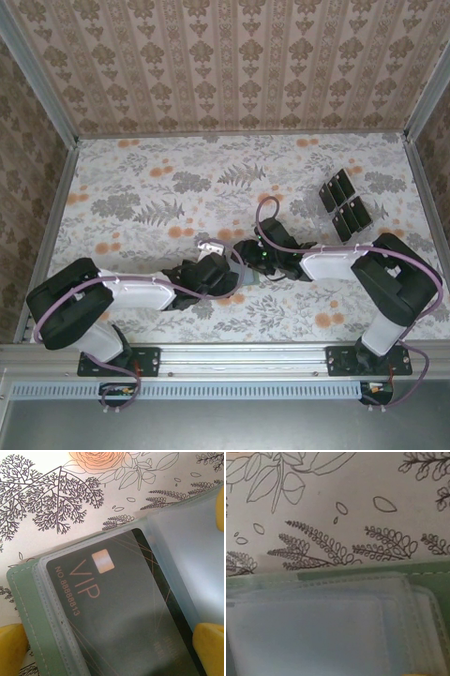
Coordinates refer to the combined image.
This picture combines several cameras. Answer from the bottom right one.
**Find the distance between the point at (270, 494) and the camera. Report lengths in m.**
I'd estimate 0.122 metres.

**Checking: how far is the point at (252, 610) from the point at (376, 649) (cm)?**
It's about 4.3 centimetres.

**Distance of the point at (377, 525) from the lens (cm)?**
It's roughly 10.1 centimetres from the lens.

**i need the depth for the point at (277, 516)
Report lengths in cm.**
It's roughly 12.2 centimetres from the lens.

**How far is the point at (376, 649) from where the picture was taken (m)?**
It's about 0.098 metres away.

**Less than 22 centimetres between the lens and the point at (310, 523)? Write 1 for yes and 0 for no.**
1

